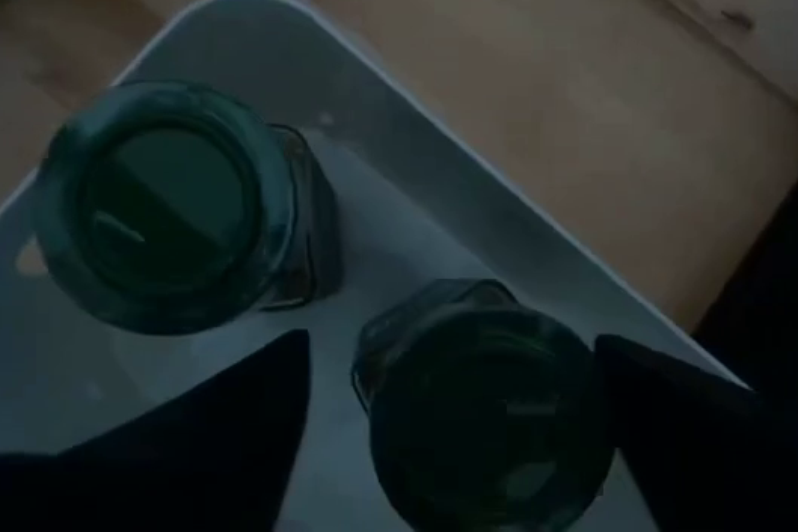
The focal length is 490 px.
Input: If the green-lidded jar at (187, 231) were pushed directly toward the centre of the photo, which way would it move in the image, left or right?
Output: right
Input: If the white tray at (39, 376) were nudged away from the picture's centre line, which way would it travel, left or right?
Output: left
